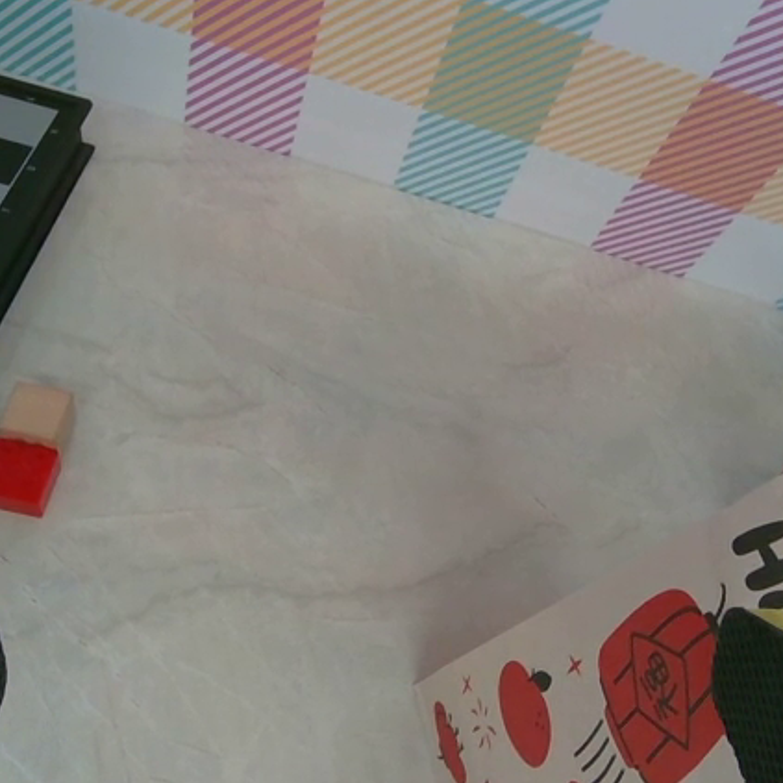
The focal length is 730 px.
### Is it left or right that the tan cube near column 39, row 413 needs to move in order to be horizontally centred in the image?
right

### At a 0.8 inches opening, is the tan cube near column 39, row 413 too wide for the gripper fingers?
yep

